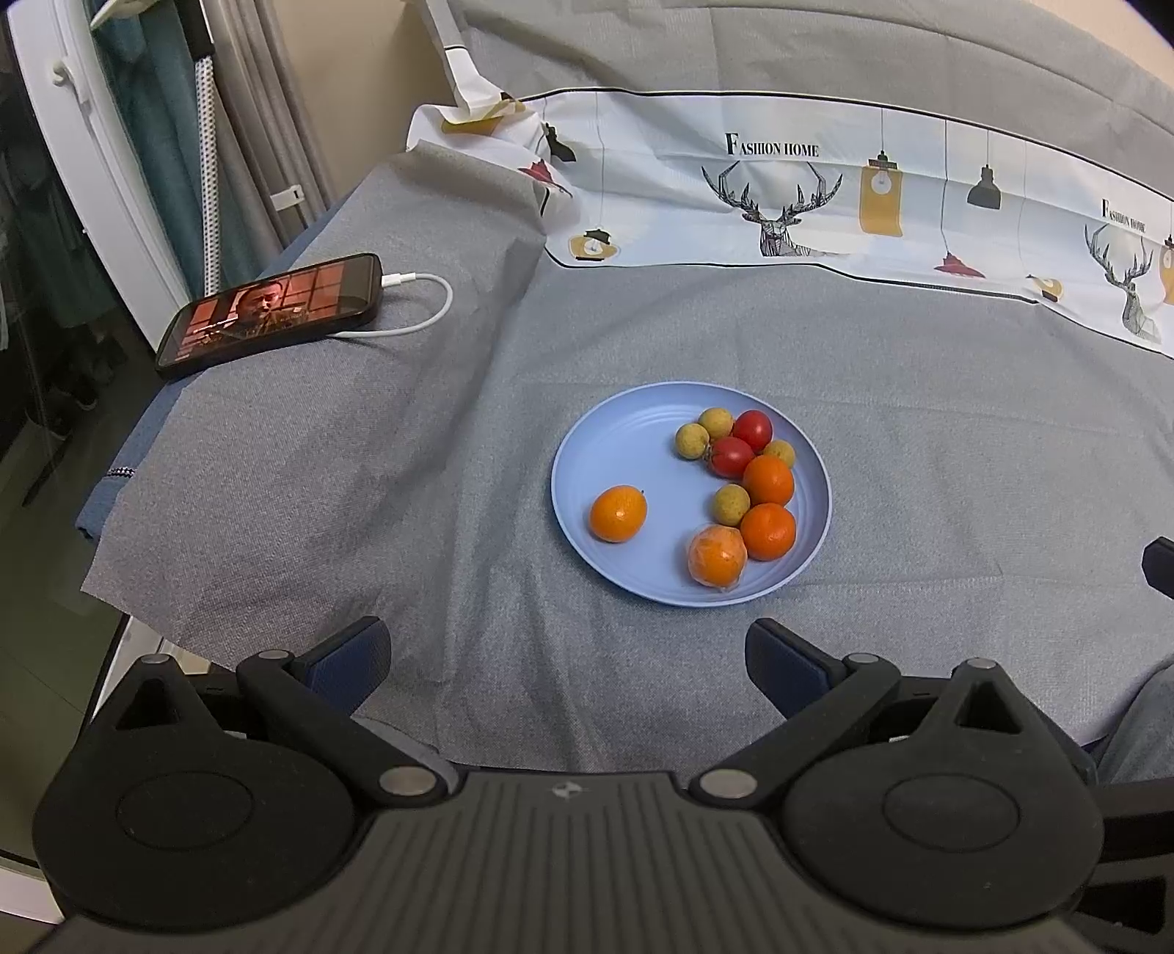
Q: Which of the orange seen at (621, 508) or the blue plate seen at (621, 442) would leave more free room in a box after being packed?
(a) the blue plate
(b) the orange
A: b
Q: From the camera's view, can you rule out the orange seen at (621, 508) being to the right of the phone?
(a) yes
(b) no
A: b
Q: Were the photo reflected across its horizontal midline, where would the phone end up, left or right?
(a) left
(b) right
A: a
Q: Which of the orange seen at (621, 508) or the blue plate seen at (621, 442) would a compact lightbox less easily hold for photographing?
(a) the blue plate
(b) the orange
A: a
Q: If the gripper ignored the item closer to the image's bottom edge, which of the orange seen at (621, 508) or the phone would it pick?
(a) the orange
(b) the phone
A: b
